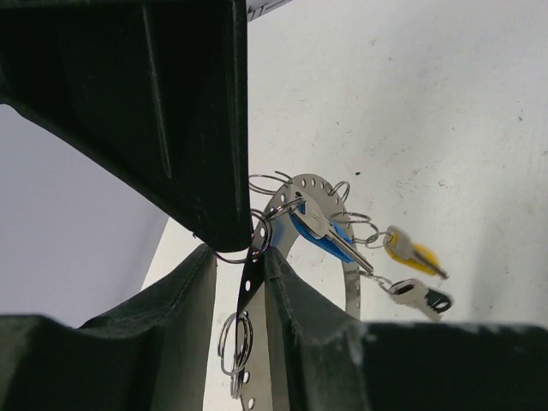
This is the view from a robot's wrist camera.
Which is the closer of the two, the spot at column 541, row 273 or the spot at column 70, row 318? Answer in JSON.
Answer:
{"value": "spot at column 541, row 273"}
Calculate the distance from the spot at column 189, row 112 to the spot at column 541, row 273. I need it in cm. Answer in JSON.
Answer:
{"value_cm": 31.9}
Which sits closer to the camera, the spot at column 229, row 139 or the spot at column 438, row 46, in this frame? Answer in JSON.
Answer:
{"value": "spot at column 229, row 139"}
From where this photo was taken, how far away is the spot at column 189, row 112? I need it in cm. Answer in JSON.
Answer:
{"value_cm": 10.3}
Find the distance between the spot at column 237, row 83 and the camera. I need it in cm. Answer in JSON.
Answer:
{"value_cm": 10.0}
